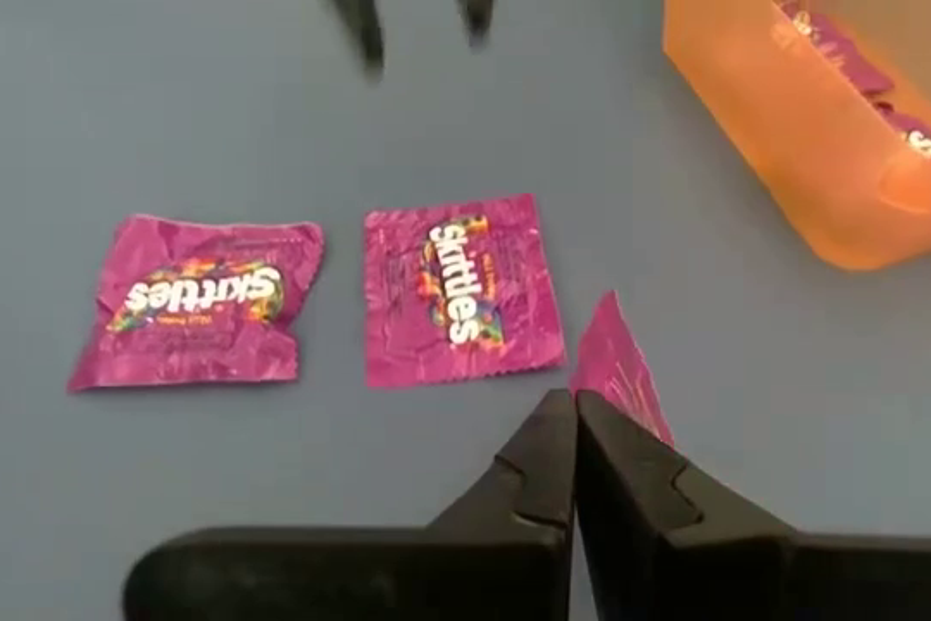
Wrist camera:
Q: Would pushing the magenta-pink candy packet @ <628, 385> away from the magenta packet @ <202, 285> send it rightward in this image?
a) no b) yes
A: b)
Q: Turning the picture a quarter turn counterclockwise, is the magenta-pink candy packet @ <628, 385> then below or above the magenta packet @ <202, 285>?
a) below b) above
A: b)
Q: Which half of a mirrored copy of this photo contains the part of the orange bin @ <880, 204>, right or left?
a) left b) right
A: a)
